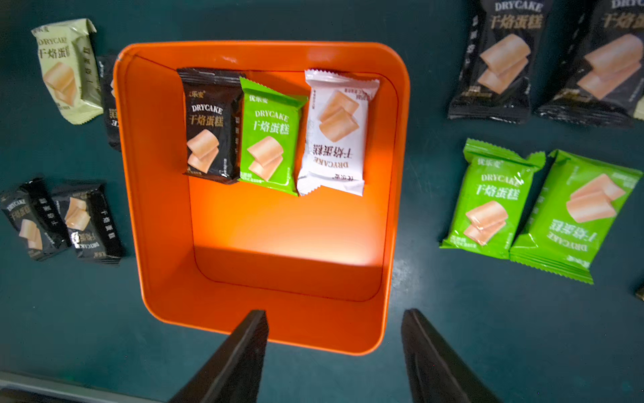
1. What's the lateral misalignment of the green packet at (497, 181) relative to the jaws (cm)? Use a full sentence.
The left/right gap between the gripper fingers and the green packet at (497, 181) measures 11.9 centimetres to the right.
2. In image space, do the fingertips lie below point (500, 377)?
No.
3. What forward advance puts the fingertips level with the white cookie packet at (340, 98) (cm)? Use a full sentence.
Counting only the direction the gripper points, the white cookie packet at (340, 98) is ahead of the jaw tips by 11.7 centimetres.
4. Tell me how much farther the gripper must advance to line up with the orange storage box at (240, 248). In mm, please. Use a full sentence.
Only counting the approach direction, the orange storage box at (240, 248) is forward of the fingertip plane by 114 millimetres.
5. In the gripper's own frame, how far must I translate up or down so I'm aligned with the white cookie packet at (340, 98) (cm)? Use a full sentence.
In gripper coordinates, the vertical correction needed to align with the white cookie packet at (340, 98) is 7.5 centimetres up.
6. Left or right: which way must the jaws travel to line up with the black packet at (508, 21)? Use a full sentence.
To grasp the black packet at (508, 21), the jaws have to slide right.
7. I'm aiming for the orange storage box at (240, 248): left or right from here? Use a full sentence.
In this image, the orange storage box at (240, 248) sits on the gripper's left.
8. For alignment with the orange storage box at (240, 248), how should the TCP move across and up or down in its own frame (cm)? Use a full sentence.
The sideways and vertical offset from the gripper's axis to the orange storage box at (240, 248) is 8.9 centimetres to the left and 5.1 centimetres down.
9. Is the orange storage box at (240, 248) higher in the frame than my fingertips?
Yes.
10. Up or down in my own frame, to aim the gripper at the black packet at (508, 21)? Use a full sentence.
To aim directly at the black packet at (508, 21), the end effector must shift, in its own frame, up.
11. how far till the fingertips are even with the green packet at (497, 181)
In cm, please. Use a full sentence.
Looking down the gripper's axis, the fingertips are behind the green packet at (497, 181) by 9.1 centimetres.
